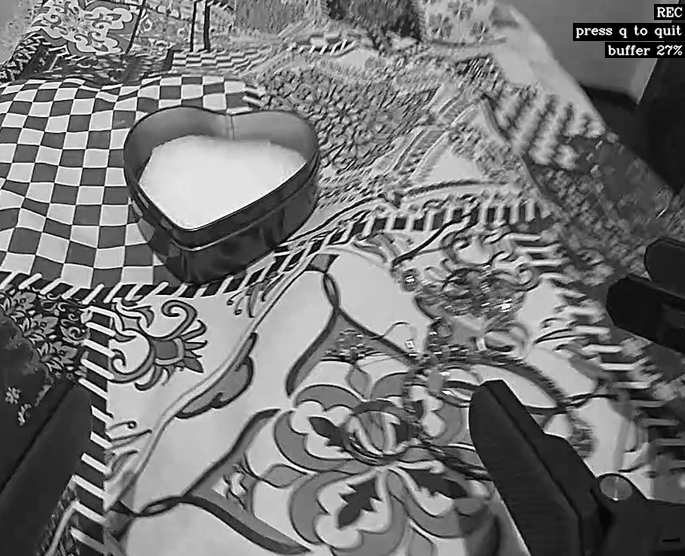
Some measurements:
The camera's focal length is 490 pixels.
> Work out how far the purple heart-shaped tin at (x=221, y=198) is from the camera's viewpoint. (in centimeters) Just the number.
22.0
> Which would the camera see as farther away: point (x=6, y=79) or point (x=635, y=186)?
point (x=635, y=186)
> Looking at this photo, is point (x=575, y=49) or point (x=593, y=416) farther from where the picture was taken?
point (x=575, y=49)
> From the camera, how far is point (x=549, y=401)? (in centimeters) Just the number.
15.8
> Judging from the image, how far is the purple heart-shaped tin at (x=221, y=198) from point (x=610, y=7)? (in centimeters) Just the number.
208.9
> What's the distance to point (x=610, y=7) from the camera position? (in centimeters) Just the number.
155.7
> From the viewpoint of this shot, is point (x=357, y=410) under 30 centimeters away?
yep
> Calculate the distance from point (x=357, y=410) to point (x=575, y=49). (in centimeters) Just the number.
209.1
